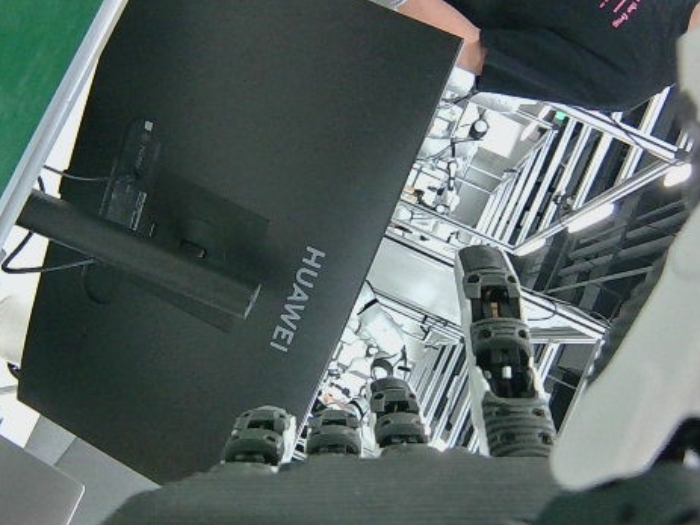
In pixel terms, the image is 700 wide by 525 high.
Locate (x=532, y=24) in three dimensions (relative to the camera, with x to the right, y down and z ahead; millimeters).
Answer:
(339, -440, 1308)

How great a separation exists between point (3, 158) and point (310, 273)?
403 millimetres

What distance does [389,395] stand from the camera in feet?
0.78

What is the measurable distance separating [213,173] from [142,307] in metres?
0.16

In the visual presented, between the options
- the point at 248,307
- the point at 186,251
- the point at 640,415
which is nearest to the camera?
the point at 640,415

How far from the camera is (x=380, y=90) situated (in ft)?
1.99

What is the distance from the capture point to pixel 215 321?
2.271 feet

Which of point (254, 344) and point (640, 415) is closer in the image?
point (640, 415)

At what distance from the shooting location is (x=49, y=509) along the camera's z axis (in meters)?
0.83

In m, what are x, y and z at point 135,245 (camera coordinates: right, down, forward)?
(-0.185, -0.014, 0.607)

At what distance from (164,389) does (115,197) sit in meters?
0.20

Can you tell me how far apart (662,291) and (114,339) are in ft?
2.36

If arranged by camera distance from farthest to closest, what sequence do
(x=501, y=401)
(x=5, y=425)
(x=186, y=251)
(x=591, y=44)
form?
(x=591, y=44) > (x=5, y=425) > (x=186, y=251) > (x=501, y=401)

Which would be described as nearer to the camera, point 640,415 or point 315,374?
point 640,415

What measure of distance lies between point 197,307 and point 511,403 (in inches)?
21.56

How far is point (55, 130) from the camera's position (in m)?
0.30

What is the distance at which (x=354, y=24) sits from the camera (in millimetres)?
604

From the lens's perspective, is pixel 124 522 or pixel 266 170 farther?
pixel 266 170

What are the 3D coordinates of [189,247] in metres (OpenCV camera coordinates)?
(-0.155, -0.015, 0.681)

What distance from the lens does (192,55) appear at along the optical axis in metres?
0.65

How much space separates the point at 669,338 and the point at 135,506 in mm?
68

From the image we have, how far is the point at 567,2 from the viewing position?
128.0 centimetres

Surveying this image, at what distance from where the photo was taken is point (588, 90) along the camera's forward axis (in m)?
1.33
